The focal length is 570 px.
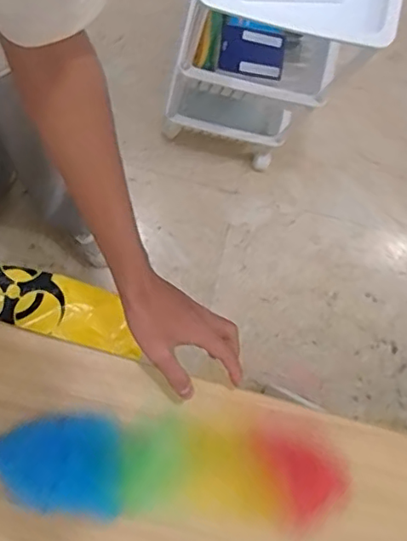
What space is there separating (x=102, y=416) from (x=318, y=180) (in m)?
0.95

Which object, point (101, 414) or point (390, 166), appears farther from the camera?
point (390, 166)

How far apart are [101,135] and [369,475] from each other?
448 millimetres

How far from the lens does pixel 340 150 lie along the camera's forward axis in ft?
4.59

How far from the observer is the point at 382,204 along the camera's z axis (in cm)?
141.9

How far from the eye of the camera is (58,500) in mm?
590

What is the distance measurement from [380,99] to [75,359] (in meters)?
1.11

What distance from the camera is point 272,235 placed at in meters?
1.37

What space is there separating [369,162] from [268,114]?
0.28 m

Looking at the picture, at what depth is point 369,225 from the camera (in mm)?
1414

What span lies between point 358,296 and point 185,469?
0.90m

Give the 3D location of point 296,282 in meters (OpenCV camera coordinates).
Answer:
(0.210, 0.020, 1.372)

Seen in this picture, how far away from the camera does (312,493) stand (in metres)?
0.58

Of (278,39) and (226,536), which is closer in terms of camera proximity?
(226,536)

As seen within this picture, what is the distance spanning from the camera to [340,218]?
140.1cm

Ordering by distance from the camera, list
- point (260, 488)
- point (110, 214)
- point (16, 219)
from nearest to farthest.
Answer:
point (110, 214)
point (260, 488)
point (16, 219)

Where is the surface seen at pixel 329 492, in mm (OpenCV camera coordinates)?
(113, 201, 584)

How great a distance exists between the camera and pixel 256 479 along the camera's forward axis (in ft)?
1.94

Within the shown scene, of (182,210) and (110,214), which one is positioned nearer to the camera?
(110,214)

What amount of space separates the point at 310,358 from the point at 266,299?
162mm

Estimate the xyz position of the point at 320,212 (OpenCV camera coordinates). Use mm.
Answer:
(273, -146, 1394)

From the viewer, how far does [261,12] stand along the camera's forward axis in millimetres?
724

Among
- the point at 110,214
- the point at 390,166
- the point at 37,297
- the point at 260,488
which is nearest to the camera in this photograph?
the point at 110,214
